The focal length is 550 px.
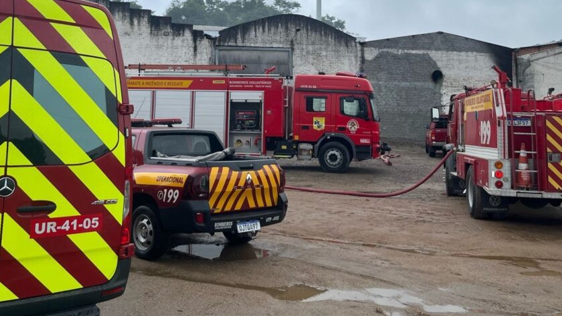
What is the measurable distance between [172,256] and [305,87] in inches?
424

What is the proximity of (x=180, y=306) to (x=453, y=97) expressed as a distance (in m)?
9.89

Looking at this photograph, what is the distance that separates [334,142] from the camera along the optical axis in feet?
55.3

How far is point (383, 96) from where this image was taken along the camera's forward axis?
2899cm

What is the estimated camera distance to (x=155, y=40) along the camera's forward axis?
27184 mm

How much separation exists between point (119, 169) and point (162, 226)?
265 cm

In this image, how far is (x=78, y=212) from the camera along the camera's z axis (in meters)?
3.47

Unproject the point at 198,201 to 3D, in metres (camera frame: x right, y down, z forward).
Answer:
(-0.89, 0.47, 5.97)

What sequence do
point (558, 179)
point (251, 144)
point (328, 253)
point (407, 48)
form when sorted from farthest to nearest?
point (407, 48), point (251, 144), point (558, 179), point (328, 253)

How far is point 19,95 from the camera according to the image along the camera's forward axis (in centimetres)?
327

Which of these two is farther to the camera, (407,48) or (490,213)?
(407,48)

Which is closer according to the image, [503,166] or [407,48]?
[503,166]

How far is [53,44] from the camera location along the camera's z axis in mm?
3462

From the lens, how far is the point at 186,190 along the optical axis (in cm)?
597

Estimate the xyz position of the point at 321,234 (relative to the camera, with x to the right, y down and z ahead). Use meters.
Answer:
(0.60, 1.14, 8.35)

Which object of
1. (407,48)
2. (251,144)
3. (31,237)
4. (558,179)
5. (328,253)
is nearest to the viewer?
(31,237)

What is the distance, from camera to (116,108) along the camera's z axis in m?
3.69

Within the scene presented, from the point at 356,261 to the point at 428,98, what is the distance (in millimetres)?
24023

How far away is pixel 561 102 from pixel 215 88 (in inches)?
398

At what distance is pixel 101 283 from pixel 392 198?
9570 mm

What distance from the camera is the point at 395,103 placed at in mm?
29063

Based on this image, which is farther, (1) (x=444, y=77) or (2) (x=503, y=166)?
(1) (x=444, y=77)

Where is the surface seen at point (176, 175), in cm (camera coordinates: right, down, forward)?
(-116, 19, 609)
